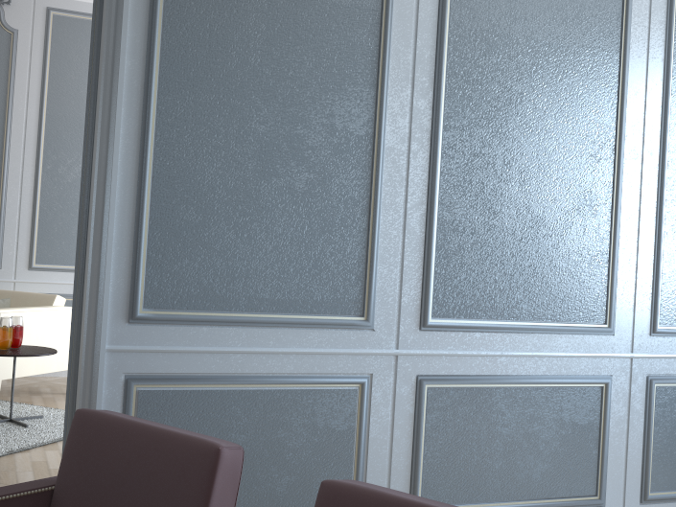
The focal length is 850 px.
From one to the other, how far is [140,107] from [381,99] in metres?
0.81

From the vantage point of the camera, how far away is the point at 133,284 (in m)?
2.60

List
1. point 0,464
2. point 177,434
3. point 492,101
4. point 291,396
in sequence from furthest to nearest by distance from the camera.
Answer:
point 0,464 > point 492,101 > point 291,396 > point 177,434

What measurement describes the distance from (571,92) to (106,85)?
1713mm

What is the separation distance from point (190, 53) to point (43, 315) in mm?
2936

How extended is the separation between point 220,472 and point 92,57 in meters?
1.70

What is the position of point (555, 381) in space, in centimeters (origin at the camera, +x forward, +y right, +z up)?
(319, 81, -48)

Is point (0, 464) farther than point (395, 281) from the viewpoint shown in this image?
Yes

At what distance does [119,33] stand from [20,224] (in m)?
3.68

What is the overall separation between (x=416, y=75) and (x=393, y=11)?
23 cm

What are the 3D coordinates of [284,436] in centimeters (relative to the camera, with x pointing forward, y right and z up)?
(280, -18, -60)

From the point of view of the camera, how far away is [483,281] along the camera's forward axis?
121 inches

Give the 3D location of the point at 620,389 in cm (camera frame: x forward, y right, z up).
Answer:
(332, 110, -53)

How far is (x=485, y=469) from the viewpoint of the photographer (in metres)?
3.10

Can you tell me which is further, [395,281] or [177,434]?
[395,281]

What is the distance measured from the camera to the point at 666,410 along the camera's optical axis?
3412 millimetres

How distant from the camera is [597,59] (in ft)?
10.7

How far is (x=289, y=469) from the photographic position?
2810 millimetres

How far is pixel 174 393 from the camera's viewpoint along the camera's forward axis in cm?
266

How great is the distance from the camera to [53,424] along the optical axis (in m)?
4.46

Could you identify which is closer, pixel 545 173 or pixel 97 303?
pixel 97 303

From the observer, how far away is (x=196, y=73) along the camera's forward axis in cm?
266

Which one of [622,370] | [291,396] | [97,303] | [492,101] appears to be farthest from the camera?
[622,370]
